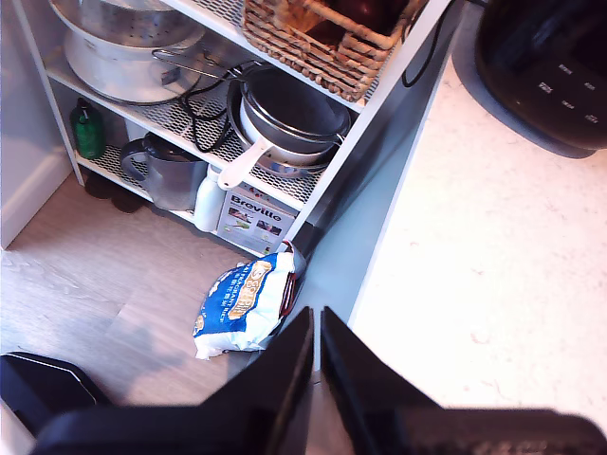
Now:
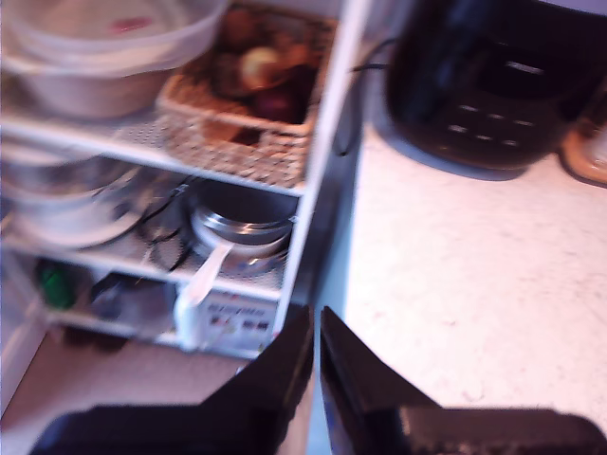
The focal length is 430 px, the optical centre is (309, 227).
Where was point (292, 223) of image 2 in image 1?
[339, 140]
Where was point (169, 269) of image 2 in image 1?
[202, 151]
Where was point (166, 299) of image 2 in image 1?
[192, 178]
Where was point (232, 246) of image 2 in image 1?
[271, 146]
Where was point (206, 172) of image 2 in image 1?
[271, 61]
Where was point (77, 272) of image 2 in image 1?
[111, 127]
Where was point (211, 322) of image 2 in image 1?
[230, 212]
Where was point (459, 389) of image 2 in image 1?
[468, 330]
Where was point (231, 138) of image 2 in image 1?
[308, 31]
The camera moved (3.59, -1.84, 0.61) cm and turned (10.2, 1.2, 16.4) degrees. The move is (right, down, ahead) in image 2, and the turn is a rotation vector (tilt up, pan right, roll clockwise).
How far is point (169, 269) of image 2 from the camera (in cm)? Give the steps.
Same point in image 1: (202, 151)
Lens distortion: small
Corrected for the turn = (202, 151) rotated by (-10.2, -1.2, -16.4) degrees = (187, 261)
Shift in x = 187 - 169 = 18 px
Pixels from centre = 187 - 309 = -122 px
Depth = (focal length * move right - pixels from centre * move ahead) / shift = (430 * 3.59 - (-122) * 0.61) / 18 = (1543.7 - (-74.42)) / 18 = 1618.12 / 18 = 89.9 cm
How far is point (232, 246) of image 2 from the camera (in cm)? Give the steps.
Same point in image 1: (271, 146)
Lens distortion: small
Corrected for the turn = (271, 146) rotated by (-10.2, -1.2, -16.4) degrees = (252, 237)
Shift in x = 252 - 232 = 20 px
Pixels from centre = 252 - 309 = -57 px
Depth = (focal length * move right - pixels from centre * move ahead) / shift = (430 * 3.59 - (-57) * 0.61) / 20 = (1543.7 - (-34.77)) / 20 = 1578.47 / 20 = 78.9 cm
